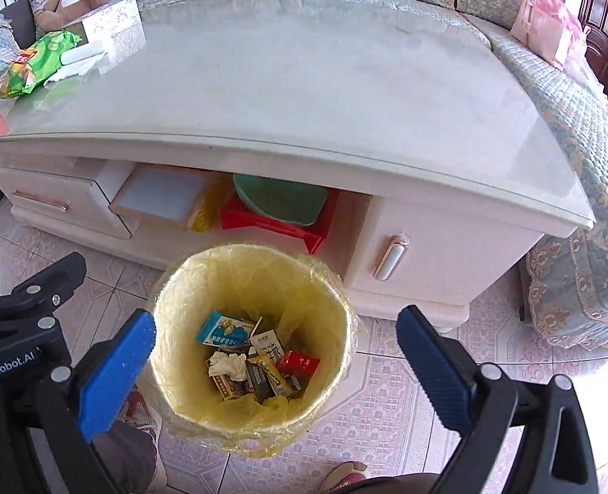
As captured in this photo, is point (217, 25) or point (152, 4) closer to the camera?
point (217, 25)

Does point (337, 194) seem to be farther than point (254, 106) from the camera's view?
Yes

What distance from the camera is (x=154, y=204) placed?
513 mm

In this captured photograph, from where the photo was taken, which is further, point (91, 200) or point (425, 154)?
point (91, 200)

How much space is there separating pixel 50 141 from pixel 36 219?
0.562 metres

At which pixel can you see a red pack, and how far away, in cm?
[299,363], 45.8 cm

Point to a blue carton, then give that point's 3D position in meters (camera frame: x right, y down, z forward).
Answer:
(225,329), at (-0.133, 0.144, 0.492)

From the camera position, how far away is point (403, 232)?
1.250 ft

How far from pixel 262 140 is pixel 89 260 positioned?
0.719 metres

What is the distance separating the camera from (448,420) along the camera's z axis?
2.95 inches

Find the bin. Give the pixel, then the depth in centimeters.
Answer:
[200,275], 40.2 centimeters

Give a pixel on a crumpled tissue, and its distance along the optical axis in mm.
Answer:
(225, 363), 483 mm

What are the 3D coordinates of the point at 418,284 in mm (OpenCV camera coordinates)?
(201, 68, 493)

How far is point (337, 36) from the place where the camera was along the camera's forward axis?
1.364ft

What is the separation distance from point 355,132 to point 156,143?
0.662ft

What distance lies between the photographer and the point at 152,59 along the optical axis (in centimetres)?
37.0

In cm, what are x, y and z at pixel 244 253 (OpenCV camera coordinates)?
(-8.1, 0.9, 39.8)

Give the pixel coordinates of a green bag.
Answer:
(42,57)

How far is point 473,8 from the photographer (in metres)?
0.976

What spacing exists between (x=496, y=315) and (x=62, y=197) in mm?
1097

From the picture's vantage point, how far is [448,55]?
41.7 centimetres

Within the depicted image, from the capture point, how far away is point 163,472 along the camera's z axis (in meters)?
0.435
